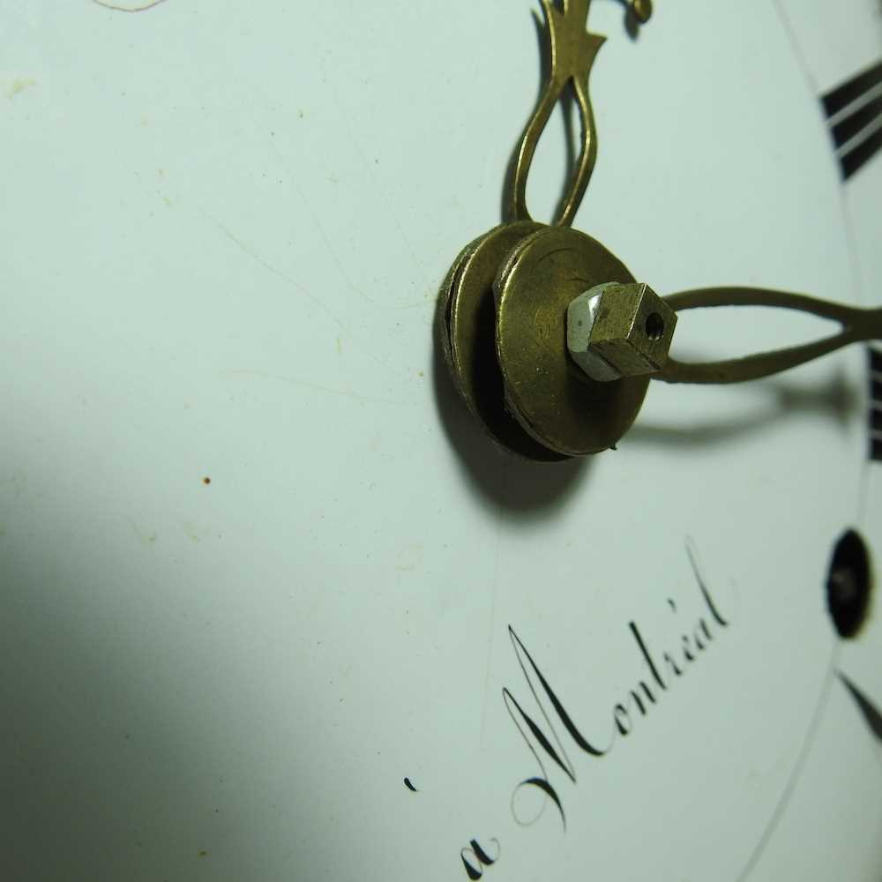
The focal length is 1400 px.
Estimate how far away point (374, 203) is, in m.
0.12
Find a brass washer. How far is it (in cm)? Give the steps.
Position in the image: (482, 338)
Edge pixels: (473, 242), (499, 444)
Apparent size = √((499 - 473)² + (444 - 242)²) = 204 px
True size ≈ 1.8 cm
Distance from the camera = focal length · true size / apparent size = 1400 · 1.8 / 204 = 12.4 cm
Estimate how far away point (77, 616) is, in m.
0.11
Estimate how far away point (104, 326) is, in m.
0.11
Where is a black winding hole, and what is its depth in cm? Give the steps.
Position in the image: (849, 584)
Edge pixels: (847, 637), (851, 530)
Apparent size = √((851 - 847)² + (637 - 530)²) = 107 px
True size ≈ 1.3 cm
Distance from the camera = focal length · true size / apparent size = 1400 · 1.3 / 107 = 17.0 cm
